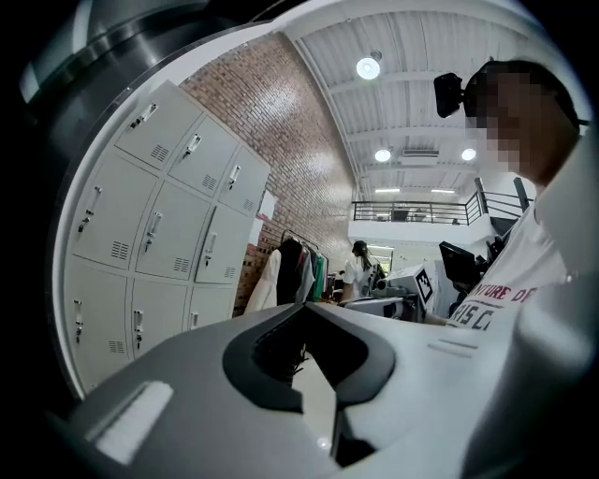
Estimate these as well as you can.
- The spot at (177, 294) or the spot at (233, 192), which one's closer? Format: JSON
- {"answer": "spot at (177, 294)"}
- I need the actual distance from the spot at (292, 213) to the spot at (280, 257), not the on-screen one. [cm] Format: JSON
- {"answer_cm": 88.6}
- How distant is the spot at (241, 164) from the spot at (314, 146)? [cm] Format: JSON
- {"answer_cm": 241.1}
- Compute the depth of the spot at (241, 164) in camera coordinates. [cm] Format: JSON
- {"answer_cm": 82.6}
